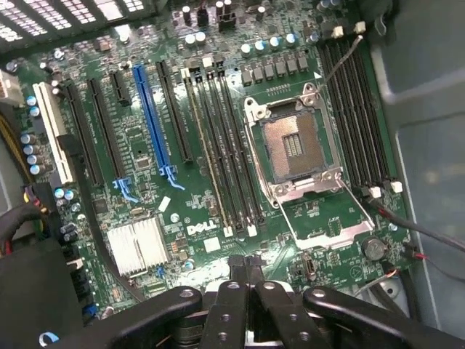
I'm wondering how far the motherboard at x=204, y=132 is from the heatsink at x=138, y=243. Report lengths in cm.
11.4
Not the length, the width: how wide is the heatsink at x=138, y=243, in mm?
45
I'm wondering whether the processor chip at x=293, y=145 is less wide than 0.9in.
No.
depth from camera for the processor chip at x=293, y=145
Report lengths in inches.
10.3
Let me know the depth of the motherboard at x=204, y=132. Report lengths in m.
0.257
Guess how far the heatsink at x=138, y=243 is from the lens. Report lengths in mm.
251
